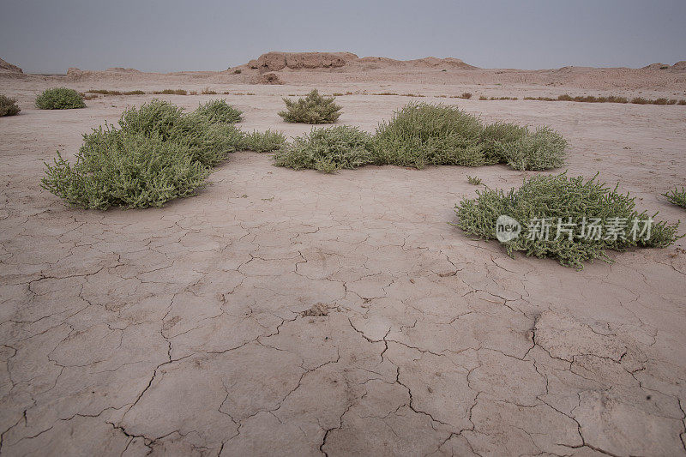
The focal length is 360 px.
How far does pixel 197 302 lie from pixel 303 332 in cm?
86

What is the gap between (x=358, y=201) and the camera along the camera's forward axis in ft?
15.9

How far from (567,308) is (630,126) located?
37.1 feet

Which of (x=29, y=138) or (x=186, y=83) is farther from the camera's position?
(x=186, y=83)

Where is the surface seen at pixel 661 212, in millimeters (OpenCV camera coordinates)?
(3962, -203, 4508)

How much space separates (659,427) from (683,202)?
416cm

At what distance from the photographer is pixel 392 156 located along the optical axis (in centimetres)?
658

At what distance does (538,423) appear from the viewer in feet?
5.89

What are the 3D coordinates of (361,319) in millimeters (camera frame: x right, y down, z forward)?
(128, 632, 2520)

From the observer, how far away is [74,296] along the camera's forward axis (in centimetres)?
267

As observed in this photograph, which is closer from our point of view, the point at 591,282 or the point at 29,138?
the point at 591,282

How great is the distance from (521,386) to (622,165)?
21.8 feet

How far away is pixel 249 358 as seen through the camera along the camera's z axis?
84.7 inches

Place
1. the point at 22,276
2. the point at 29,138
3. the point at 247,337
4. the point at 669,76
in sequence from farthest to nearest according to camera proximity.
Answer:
the point at 669,76
the point at 29,138
the point at 22,276
the point at 247,337

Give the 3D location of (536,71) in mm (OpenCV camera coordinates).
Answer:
(26141, -21214, 49000)

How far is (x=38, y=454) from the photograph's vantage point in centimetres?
157

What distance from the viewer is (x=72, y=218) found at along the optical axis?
4.04m

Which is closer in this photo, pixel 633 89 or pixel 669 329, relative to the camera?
pixel 669 329

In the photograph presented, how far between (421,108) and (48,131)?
884 centimetres

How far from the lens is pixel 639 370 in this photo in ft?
6.89

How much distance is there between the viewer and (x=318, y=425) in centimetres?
175

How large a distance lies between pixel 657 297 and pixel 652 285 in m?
0.22

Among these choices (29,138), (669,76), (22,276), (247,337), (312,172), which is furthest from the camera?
(669,76)
